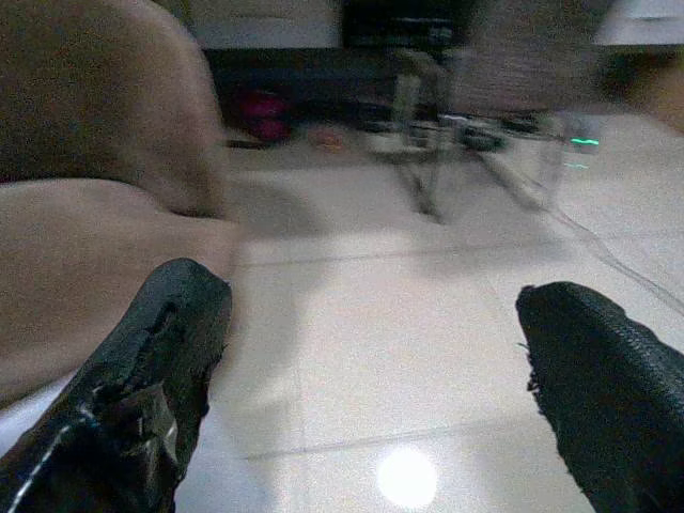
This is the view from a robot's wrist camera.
Query: Calculate the distance from pixel x=48, y=377 to pixel x=264, y=399. (Unit: centimetres) Digits only.
Result: 44.8
Query: Calculate the distance from pixel x=616, y=270 to pixel x=589, y=264. (Unit: centimetres) Digits only.
Result: 7.2
Query: Calculate the distance from pixel x=235, y=235 to pixel x=414, y=397. (Unit: centimetres) Digits only.
Result: 50.4
